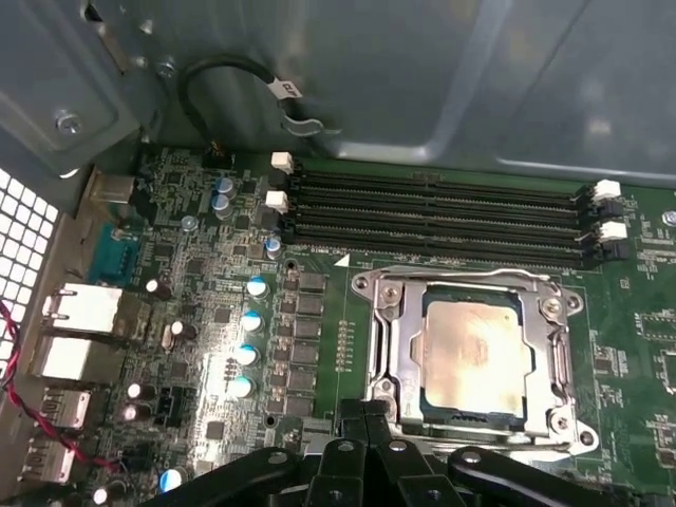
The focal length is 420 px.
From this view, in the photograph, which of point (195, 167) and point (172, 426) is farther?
point (195, 167)

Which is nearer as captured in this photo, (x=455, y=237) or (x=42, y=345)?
(x=42, y=345)

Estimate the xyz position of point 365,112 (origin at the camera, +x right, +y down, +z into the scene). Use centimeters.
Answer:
(1.3, -6.4, 18.3)

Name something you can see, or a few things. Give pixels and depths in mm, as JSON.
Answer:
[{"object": "motherboard", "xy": [307, 318], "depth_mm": 179}, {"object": "cpu", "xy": [472, 354], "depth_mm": 169}, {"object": "cover", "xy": [549, 318], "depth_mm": 176}]

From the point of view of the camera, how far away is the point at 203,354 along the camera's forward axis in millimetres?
175

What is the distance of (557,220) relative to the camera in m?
0.193

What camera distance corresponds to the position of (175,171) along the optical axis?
0.204 meters

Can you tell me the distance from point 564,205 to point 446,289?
72 mm

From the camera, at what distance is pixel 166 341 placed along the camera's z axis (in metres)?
0.173

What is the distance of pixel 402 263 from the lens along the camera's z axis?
0.623ft

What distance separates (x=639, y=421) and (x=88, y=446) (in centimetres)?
21.7

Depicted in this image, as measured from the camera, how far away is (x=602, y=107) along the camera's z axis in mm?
161

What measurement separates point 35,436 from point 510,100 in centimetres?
21.7

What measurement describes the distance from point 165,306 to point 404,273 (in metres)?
0.105

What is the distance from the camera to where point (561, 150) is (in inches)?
7.44

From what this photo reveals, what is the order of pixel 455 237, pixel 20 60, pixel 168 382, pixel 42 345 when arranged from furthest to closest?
pixel 455 237 > pixel 168 382 > pixel 42 345 > pixel 20 60

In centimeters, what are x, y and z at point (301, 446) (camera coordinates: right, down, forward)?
(-1.3, 7.4, 16.3)

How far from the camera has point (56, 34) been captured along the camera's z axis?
0.115m
